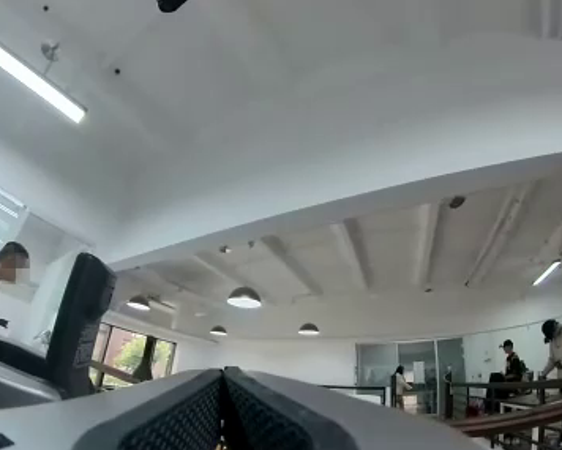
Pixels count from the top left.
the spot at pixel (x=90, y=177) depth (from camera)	2.748 m.
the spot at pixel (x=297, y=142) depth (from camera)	2.003 m.
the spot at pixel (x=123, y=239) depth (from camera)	2.602 m.
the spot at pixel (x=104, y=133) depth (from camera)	2.612 m.
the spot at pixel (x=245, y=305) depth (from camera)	3.445 m.
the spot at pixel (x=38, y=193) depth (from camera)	2.036 m.
